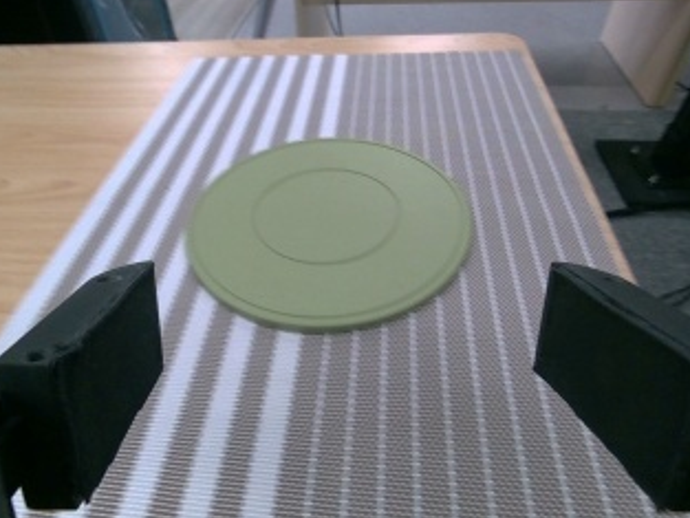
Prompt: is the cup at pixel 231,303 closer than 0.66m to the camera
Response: I'd need a view that shows the cup, and this one doesn't.

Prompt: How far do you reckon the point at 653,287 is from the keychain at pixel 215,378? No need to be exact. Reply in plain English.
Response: I don't see the keychain anywhere in the frame.

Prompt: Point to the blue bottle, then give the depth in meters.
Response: I'd need a view that shows the blue bottle, and this one doesn't.

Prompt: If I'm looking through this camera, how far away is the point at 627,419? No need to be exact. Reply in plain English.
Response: The point at 627,419 sits about 0.08m away.

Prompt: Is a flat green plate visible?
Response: Yes

